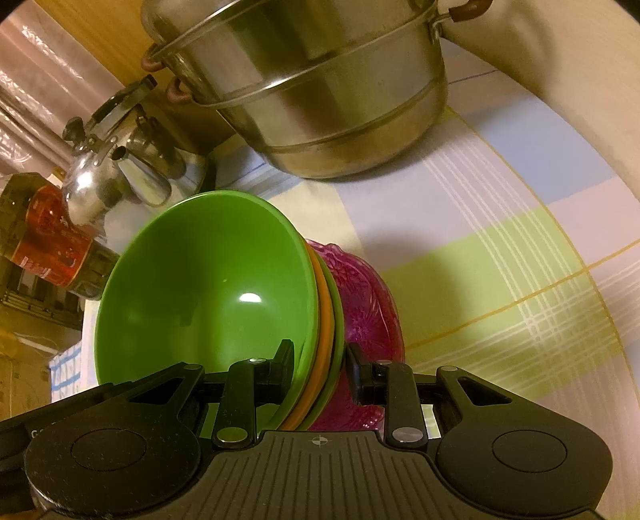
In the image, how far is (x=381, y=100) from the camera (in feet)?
0.711

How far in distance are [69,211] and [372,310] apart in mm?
425

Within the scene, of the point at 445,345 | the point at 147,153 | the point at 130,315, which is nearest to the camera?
the point at 130,315

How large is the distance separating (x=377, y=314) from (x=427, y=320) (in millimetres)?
54

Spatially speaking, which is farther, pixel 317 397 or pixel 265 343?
pixel 265 343

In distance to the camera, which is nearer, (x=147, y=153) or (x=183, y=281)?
(x=183, y=281)

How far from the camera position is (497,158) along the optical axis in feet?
0.808

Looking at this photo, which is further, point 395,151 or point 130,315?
point 395,151

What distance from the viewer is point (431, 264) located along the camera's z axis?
24.1cm

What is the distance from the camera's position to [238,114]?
24.6 cm

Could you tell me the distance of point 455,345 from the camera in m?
0.207

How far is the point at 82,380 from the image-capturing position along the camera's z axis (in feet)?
1.352

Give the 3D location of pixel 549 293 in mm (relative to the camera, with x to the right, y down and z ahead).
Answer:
(184, 13, 185)

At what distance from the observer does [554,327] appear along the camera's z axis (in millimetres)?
174

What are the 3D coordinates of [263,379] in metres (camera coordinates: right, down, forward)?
(-0.018, 0.034, 0.093)

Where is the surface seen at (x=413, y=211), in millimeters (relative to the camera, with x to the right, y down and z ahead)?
(90, -61, 267)

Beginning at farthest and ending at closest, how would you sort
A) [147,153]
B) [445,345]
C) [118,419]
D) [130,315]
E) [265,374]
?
1. [147,153]
2. [445,345]
3. [130,315]
4. [265,374]
5. [118,419]

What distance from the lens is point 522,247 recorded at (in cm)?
20.8

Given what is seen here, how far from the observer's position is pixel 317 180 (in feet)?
1.104

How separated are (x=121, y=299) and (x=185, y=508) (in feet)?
0.508

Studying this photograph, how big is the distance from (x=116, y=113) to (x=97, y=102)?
116.9 centimetres

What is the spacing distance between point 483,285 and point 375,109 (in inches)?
6.76

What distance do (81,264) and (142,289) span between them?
379mm
